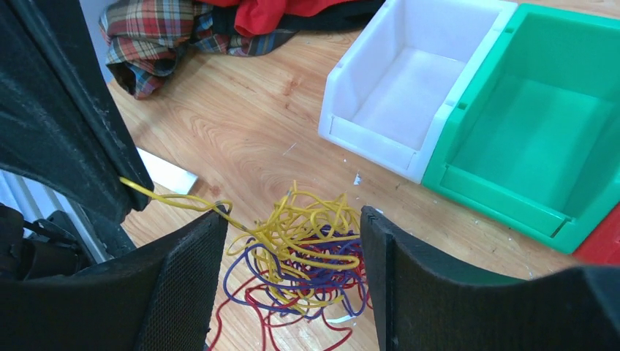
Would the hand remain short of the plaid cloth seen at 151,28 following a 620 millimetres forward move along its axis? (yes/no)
no
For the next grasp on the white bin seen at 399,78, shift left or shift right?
right
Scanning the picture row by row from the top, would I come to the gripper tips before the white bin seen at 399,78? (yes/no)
no
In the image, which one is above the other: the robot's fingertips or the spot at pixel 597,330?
the robot's fingertips
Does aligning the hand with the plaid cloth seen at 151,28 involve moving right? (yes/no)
no
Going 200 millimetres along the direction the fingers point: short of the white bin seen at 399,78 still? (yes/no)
yes
